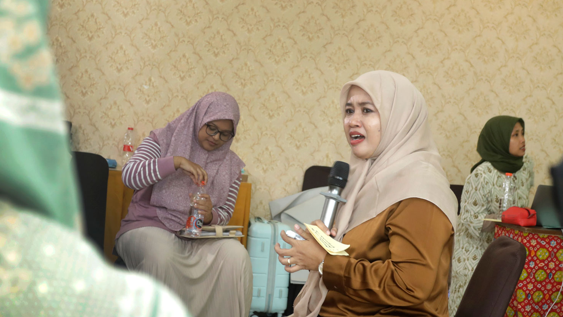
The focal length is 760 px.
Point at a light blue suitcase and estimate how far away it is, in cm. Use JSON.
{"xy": [267, 269], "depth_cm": 355.7}
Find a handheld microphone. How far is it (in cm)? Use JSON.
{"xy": [330, 196], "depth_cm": 213.7}
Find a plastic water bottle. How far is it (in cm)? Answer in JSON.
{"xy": [195, 215], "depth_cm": 302.0}
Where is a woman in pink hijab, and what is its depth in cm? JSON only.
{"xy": [170, 206], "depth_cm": 310.7}
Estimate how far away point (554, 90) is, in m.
4.307
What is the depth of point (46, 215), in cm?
115.8
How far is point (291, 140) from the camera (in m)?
4.068
